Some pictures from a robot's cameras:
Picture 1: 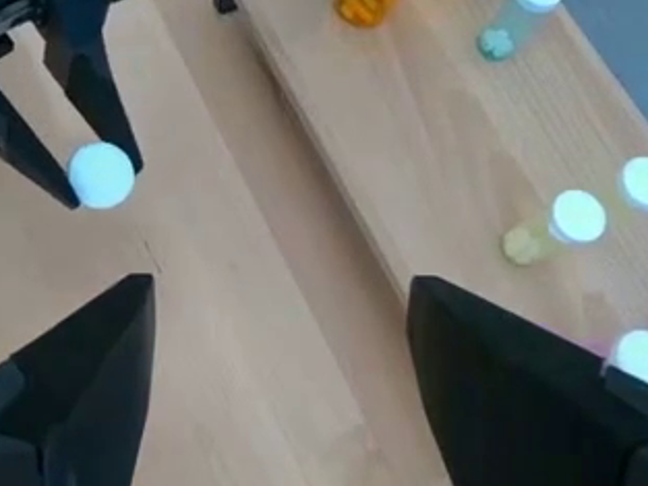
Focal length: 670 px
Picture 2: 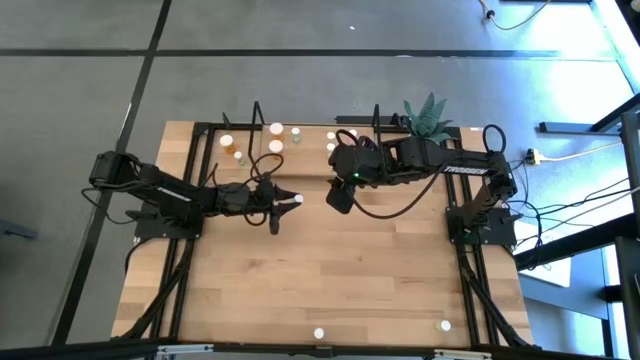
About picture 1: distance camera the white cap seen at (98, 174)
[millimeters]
~253 mm
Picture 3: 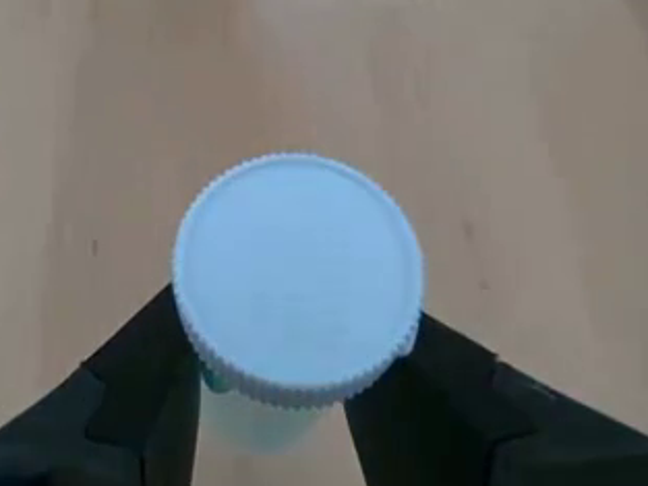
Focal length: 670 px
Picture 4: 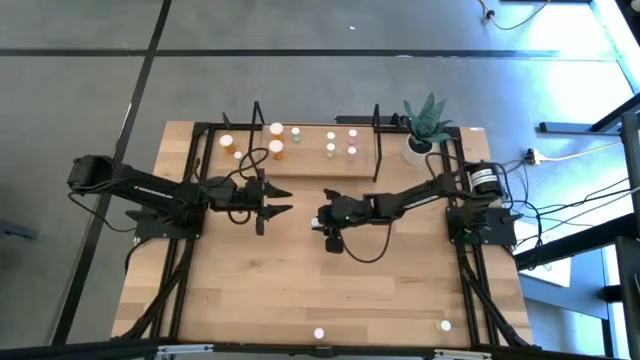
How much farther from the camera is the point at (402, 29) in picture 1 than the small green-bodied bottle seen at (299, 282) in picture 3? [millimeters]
364 mm
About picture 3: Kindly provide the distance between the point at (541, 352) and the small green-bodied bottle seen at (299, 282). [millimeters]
~128 mm
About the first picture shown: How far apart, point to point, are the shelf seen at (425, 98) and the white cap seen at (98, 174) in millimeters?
~236 mm
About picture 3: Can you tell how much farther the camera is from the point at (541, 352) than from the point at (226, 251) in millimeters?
~112 mm
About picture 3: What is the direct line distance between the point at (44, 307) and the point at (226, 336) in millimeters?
~116 mm
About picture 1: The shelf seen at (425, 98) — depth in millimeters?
~423 mm
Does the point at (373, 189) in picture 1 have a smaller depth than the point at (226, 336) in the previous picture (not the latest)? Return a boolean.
false
